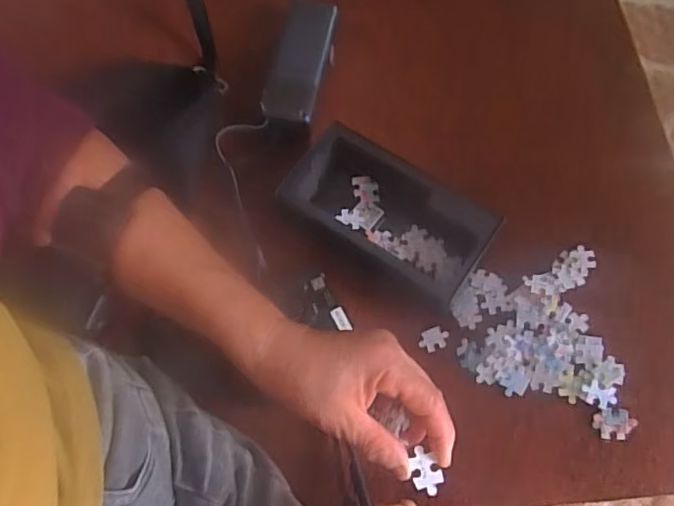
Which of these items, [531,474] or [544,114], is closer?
[531,474]

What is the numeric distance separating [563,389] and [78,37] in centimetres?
62.5

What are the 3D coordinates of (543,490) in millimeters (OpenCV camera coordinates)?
(158, 181, 416)

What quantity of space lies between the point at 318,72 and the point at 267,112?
6.7 cm

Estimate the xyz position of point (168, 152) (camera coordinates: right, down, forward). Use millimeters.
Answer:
(-150, -89, 525)

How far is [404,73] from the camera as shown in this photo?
641mm

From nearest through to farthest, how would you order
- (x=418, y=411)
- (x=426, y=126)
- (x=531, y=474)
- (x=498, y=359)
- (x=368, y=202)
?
(x=418, y=411) < (x=531, y=474) < (x=498, y=359) < (x=368, y=202) < (x=426, y=126)

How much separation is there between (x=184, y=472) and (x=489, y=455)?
235mm

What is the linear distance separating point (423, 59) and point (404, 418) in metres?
0.430

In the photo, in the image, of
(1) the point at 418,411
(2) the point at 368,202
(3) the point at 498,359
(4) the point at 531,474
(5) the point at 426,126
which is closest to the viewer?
(1) the point at 418,411

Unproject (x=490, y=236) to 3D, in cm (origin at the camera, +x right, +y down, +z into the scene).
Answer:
(13.1, -1.3, 47.6)

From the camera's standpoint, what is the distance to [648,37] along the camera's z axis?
2.050 ft

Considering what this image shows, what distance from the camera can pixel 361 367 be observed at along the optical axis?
344mm

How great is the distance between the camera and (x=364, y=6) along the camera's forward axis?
2.136 ft

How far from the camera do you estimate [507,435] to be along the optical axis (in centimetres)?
44.7

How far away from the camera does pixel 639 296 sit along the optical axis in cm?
46.6

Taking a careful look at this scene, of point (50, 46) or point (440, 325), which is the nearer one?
point (440, 325)

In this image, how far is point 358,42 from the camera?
648 mm

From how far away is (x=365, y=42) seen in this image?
648mm

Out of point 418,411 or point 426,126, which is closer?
point 418,411

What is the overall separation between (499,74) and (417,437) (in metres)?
0.432

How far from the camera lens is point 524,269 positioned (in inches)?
19.68

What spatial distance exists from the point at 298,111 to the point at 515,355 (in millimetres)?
304
